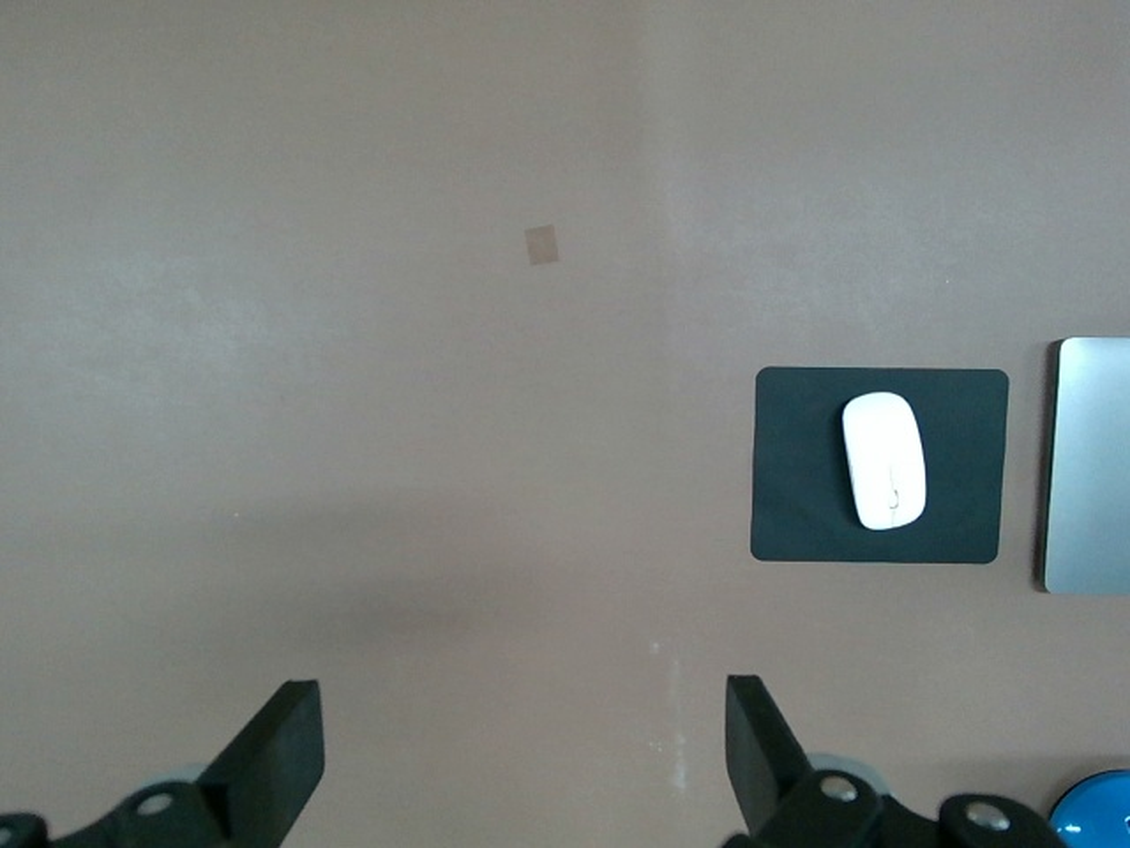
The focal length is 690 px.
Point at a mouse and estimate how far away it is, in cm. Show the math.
Location: (880, 424)
Edges: (874, 392), (896, 526)
Span in pixels = √((896 − 874)² + (526 − 392)²) = 136 px
Physical span ≈ 11.0 cm
Depth = focal length × physical span / span in pixels = 690 × 11.0 / 136 = 55.8 cm
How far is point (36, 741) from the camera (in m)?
0.613
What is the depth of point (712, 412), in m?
0.569
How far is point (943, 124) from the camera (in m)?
0.542
